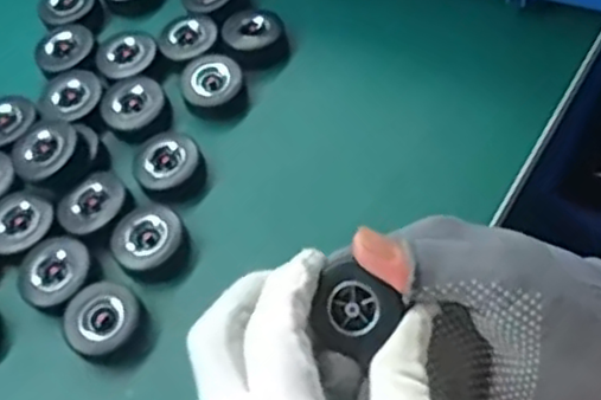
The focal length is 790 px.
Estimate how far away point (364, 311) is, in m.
0.309
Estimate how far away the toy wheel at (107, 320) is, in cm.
39.9
